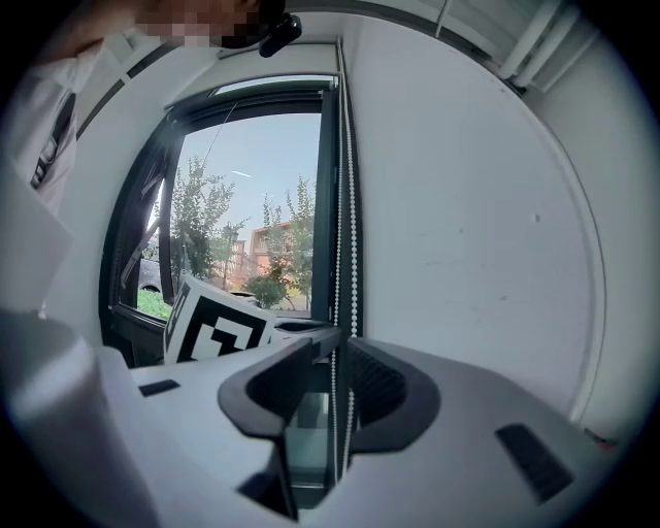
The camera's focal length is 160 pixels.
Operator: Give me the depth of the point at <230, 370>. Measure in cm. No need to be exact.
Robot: approx. 5 cm
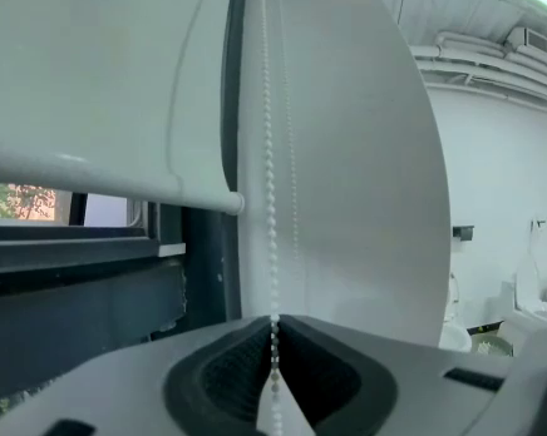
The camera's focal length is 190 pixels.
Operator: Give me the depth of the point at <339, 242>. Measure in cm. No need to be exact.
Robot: approx. 18 cm
